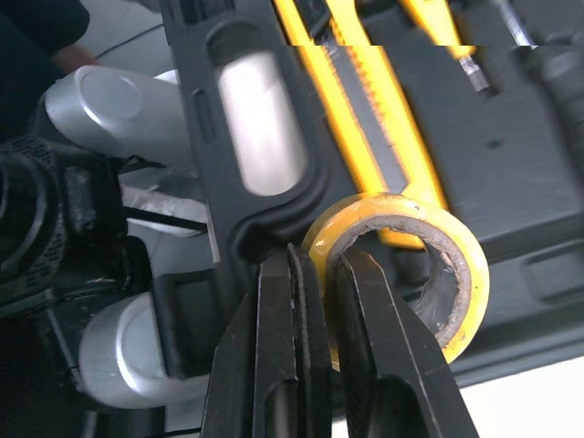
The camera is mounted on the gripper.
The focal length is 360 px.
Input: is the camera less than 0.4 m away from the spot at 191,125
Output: Yes.
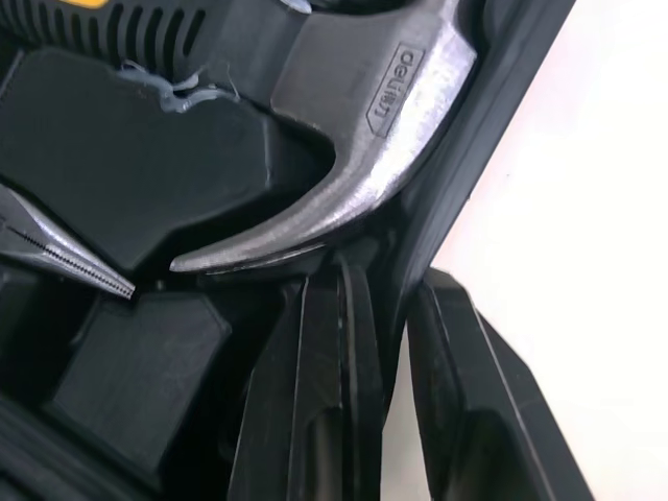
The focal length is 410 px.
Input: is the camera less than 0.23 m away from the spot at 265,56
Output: Yes.
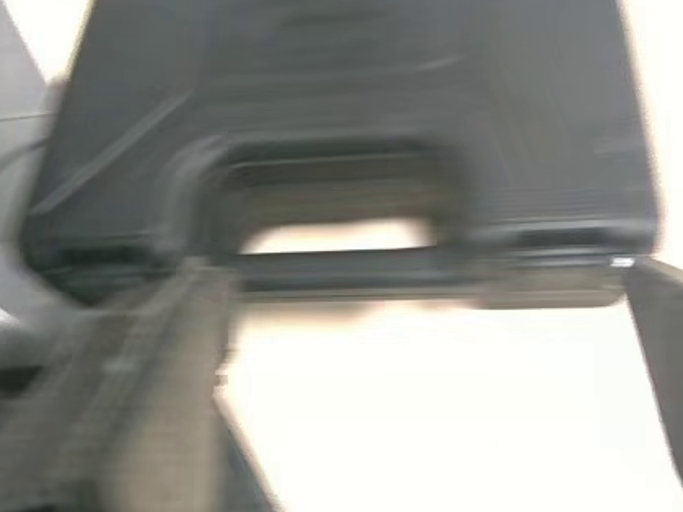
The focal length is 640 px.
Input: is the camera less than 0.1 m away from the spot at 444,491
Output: No.
